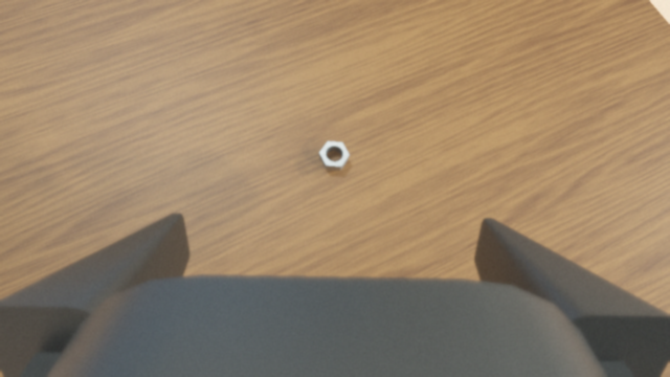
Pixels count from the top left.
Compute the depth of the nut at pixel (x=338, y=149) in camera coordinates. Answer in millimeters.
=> 175
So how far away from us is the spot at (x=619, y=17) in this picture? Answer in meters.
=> 0.210
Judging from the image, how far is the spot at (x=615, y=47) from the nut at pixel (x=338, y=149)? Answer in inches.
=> 5.3
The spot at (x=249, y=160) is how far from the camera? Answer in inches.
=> 6.8
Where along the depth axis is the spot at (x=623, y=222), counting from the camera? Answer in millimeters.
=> 176
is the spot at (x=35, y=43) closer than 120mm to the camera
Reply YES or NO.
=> NO.
